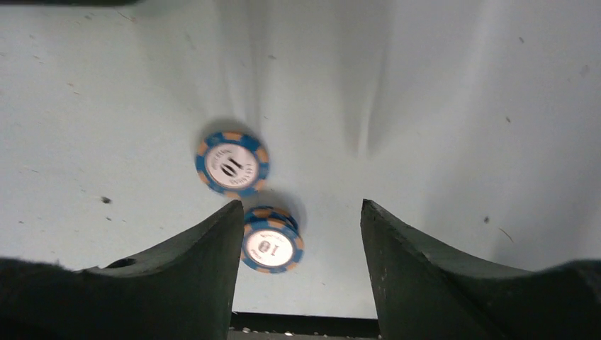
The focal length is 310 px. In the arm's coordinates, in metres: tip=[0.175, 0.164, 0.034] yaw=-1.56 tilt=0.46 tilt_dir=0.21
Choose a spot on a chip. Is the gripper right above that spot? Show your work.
Chip: at (232, 159)
Where the gripper would land: (306, 183)
Gap right in the image ≈ -0.040 m
Gap up in the image ≈ 0.014 m
Image right, in the arm's axes = (cos(yaw), sin(yaw)) = (cos(-1.56), sin(-1.56)) = (0.011, -1.000)
Image up, in the arm's axes = (-sin(yaw), cos(yaw)) = (1.000, 0.011)
Move = gap right × image right + gap up × image up = -0.040 × (0.011, -1.000) + 0.014 × (1.000, 0.011) = (0.014, 0.040) m
Goal = tip + move = (0.175, 0.164) + (0.014, 0.040) = (0.189, 0.204) m
Length of the move = √(0.014² + 0.040²) = 0.042 m
Lined up (within 0.02 m)? 0.042 ≥ 0.02, so no
